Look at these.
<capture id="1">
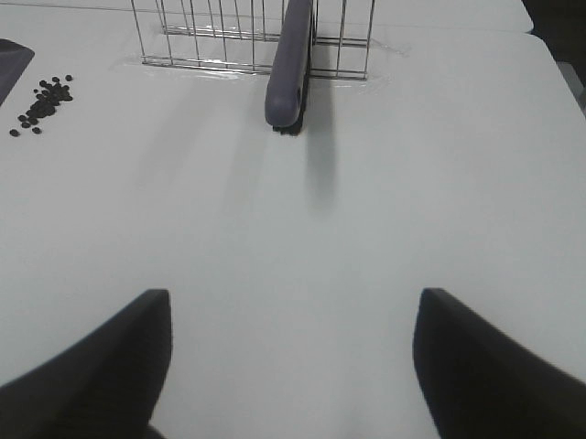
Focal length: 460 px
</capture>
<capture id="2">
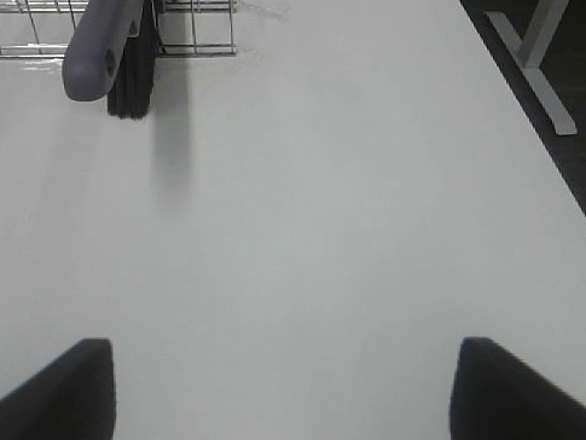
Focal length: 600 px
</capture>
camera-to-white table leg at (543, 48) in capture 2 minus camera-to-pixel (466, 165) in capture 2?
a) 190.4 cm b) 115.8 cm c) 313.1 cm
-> b
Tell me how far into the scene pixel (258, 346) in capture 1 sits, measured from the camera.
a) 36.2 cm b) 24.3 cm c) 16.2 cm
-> a
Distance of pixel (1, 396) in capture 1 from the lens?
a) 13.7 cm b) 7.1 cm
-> b
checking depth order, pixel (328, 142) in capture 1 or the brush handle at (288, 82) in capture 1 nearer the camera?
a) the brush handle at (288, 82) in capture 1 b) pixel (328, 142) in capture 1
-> a
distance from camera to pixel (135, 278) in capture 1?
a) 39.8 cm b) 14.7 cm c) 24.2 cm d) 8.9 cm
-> a
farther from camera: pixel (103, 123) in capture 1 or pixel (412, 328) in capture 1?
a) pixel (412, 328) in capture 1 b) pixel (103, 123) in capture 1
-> b
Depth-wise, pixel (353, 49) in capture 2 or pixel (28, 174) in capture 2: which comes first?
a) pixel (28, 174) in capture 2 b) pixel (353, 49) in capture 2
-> a
